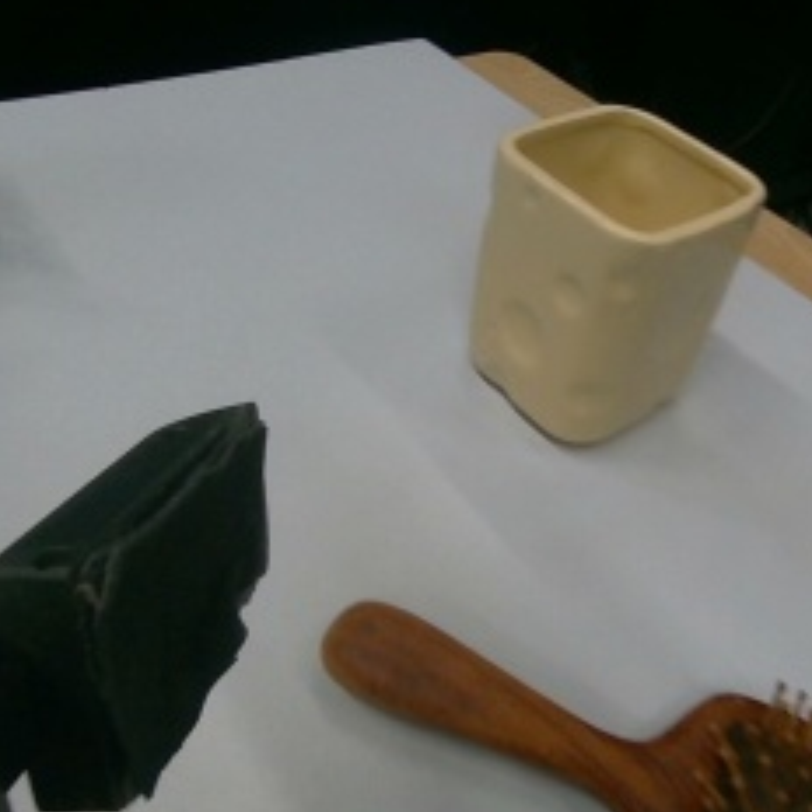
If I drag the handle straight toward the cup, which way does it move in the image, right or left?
Right.
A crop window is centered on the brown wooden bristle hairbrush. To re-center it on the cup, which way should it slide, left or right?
Left.
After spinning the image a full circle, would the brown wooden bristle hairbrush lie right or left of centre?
Right.
